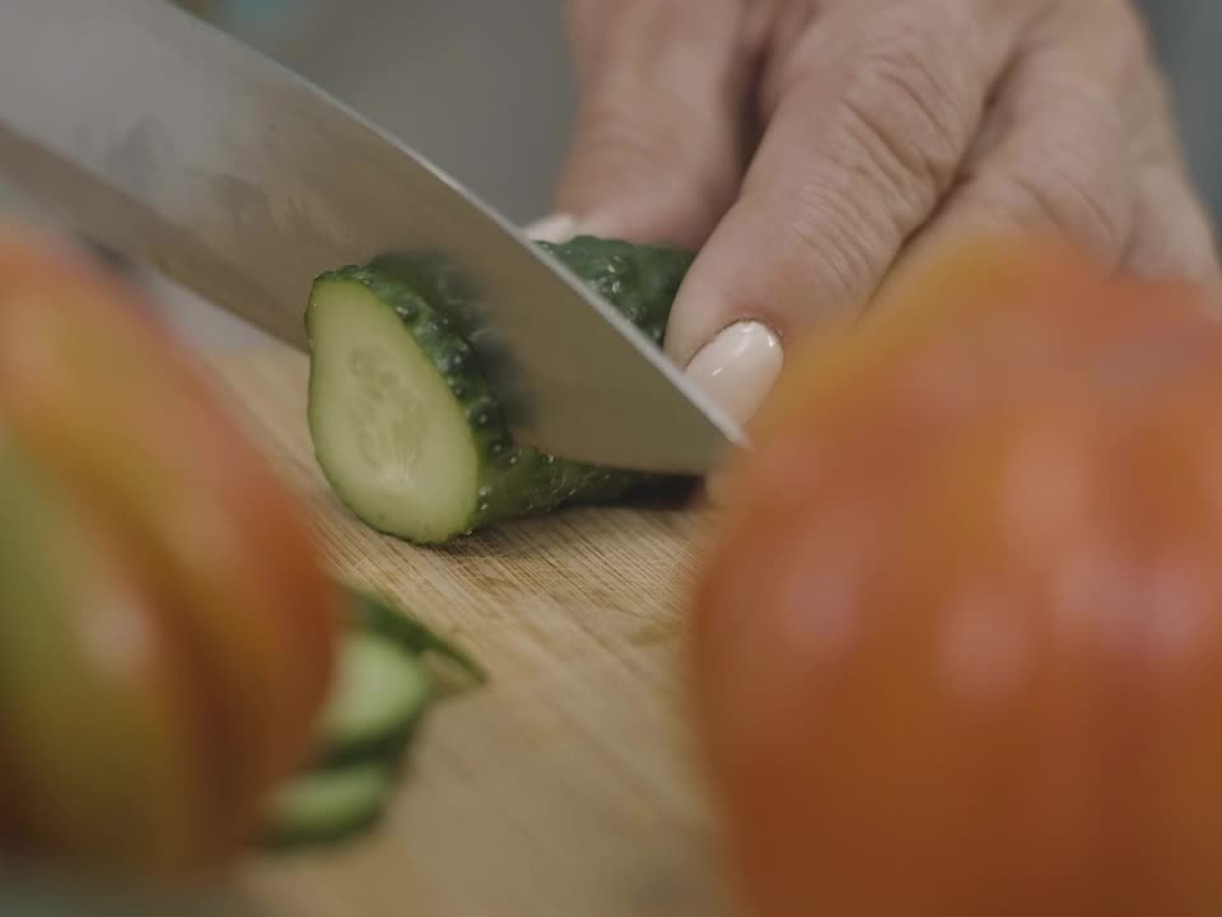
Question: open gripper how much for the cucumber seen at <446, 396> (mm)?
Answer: about 36 mm

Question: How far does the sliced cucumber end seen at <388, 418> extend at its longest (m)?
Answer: about 0.036 m

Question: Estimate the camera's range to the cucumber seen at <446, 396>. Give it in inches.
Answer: about 12.3 in

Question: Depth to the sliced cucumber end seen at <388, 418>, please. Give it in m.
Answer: about 0.321 m

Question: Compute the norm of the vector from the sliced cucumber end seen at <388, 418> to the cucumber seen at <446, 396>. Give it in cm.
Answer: about 1.1 cm

